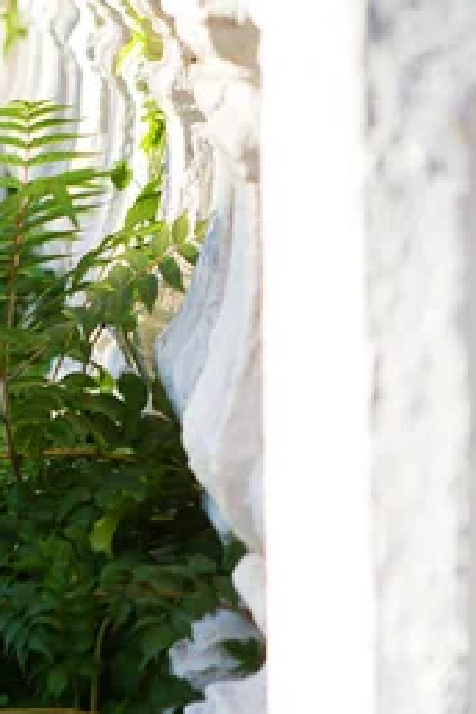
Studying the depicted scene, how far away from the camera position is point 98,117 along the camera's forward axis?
3.30 meters

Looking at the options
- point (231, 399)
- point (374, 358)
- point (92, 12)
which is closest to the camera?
point (374, 358)

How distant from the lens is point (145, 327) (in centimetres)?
265

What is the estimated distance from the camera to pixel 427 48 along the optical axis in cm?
149

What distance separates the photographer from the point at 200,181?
2469mm

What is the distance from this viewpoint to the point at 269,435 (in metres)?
1.73

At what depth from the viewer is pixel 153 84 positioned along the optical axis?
8.74 ft

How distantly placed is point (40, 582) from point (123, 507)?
12 centimetres

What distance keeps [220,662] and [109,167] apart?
4.09 ft

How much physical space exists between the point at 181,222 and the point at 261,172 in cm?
64

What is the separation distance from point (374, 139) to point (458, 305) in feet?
0.44

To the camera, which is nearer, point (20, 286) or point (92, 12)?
point (20, 286)

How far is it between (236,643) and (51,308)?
2.21 ft

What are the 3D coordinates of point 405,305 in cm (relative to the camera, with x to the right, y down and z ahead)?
(12, -4, 151)

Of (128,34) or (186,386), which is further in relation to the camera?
(128,34)

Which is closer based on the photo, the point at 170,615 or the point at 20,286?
the point at 170,615

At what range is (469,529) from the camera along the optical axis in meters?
1.56

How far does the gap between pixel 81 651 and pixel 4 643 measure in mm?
151

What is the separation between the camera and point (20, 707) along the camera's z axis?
2.19m

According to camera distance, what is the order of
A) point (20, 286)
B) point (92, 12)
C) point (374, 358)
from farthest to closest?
point (92, 12) > point (20, 286) > point (374, 358)

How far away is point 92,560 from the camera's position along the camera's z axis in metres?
2.25

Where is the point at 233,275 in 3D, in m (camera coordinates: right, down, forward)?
(0.00, -0.07, 1.94)

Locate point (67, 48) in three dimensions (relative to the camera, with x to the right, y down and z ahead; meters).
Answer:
(-0.30, -0.54, 3.67)
